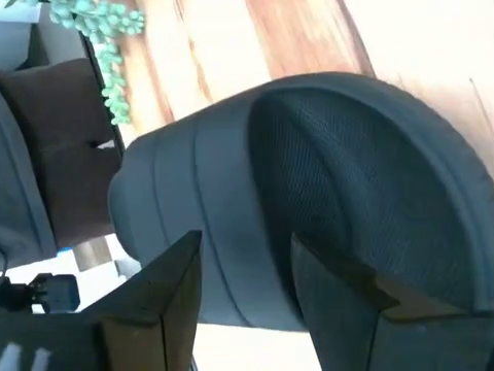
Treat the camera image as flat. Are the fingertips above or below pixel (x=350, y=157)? below
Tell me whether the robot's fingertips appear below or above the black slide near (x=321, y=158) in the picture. below
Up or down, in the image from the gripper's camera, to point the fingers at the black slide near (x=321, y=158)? up
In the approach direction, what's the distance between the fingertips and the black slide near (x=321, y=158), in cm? 0.9
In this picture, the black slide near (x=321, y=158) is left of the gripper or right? right
